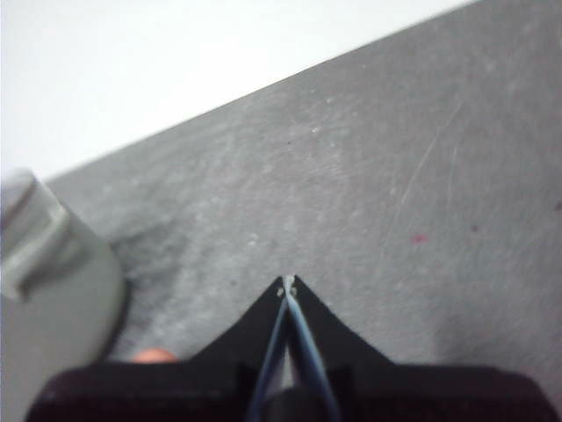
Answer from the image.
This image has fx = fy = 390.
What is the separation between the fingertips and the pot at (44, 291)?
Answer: 232 mm
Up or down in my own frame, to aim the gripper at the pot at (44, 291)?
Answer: down
